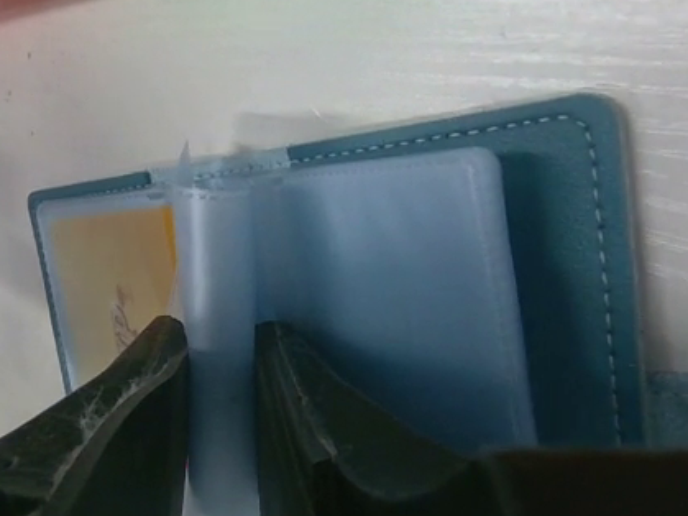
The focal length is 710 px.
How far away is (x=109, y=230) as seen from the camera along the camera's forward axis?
17.8 cm

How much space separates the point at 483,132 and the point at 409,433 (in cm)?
5.5

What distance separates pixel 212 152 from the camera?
0.158 metres

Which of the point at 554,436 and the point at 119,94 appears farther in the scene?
the point at 119,94

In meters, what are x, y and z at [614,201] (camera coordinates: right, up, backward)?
(0.038, 0.008, -0.108)

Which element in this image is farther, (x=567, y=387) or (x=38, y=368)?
(x=38, y=368)

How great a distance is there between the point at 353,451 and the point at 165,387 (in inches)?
1.54

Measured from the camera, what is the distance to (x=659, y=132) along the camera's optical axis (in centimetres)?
10.5

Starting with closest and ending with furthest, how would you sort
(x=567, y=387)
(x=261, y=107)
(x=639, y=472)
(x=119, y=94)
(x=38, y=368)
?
(x=639, y=472)
(x=567, y=387)
(x=261, y=107)
(x=119, y=94)
(x=38, y=368)

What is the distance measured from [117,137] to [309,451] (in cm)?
12.3

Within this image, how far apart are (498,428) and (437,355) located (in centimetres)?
1.4

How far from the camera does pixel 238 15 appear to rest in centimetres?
14.4

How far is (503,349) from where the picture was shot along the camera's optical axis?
11.4 cm

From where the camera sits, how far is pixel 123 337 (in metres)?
0.182

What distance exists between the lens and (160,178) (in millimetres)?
170

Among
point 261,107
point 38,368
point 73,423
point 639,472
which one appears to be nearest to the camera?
point 639,472

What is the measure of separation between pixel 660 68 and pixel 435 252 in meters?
0.041

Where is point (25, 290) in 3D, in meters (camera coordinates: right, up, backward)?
(-0.106, -0.011, -0.224)

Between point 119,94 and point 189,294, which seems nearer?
point 189,294

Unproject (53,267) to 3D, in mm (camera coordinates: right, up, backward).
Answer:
(-87, -3, -202)

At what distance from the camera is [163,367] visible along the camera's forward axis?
0.109m

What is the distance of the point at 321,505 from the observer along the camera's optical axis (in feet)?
0.227

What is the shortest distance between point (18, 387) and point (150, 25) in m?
0.149
